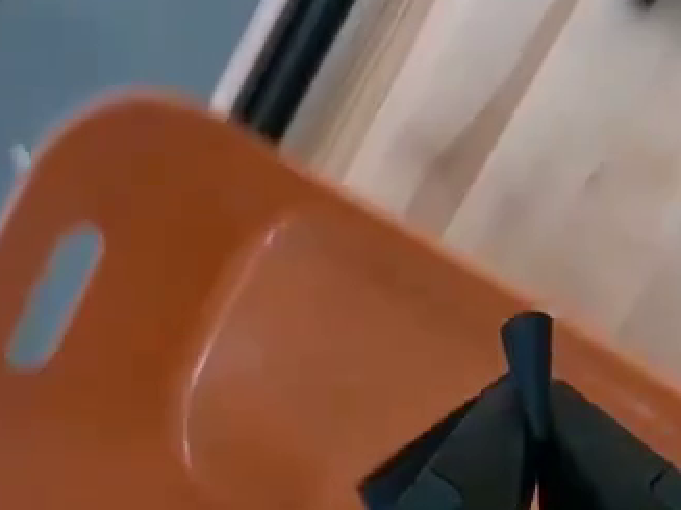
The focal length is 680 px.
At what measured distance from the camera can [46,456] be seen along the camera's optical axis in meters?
0.29

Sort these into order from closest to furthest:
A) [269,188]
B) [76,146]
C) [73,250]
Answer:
1. [76,146]
2. [73,250]
3. [269,188]

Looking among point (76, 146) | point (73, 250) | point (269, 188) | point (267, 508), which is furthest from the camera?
point (267, 508)

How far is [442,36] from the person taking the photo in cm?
31.1

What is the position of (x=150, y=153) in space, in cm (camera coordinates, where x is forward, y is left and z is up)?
(25.3, 6.4, 3.5)

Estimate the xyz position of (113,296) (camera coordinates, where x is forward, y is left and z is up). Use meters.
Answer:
(0.293, 0.089, -0.018)

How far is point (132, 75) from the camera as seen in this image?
1385mm

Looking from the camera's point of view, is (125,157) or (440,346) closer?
(125,157)

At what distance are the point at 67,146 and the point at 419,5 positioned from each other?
166mm

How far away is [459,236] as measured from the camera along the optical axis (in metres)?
0.30

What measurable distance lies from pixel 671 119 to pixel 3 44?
60.82 inches

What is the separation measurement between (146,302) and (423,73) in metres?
0.16

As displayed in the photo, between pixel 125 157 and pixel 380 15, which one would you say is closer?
pixel 125 157

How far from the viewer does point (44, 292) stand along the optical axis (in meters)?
0.28

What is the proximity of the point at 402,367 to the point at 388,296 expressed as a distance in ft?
0.11

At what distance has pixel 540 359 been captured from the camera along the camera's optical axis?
96mm

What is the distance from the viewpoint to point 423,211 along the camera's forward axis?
0.31m

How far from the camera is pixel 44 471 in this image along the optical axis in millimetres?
290

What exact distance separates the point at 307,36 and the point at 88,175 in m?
0.12

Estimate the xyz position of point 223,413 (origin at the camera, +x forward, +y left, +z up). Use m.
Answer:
(0.340, 0.055, -0.077)

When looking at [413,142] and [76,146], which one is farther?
[413,142]

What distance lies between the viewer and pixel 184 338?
33.9 centimetres

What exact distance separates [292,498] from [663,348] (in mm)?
186
